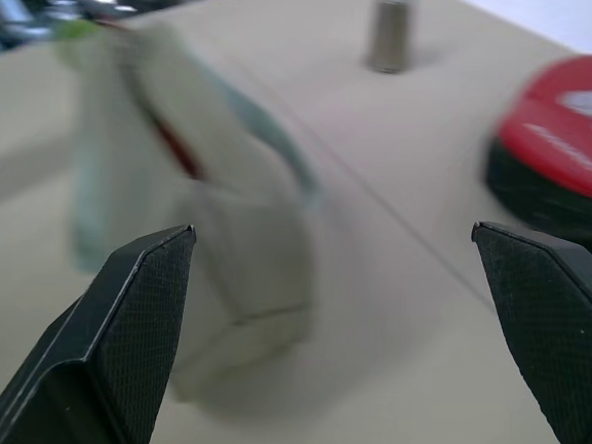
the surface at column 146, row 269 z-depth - 74 millimeters
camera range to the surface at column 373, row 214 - 340 millimeters
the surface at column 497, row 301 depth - 94 millimeters
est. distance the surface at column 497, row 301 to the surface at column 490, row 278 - 6 millimeters
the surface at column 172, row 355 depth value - 86 millimeters
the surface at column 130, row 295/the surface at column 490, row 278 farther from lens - the surface at column 490, row 278
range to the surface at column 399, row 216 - 337 millimeters
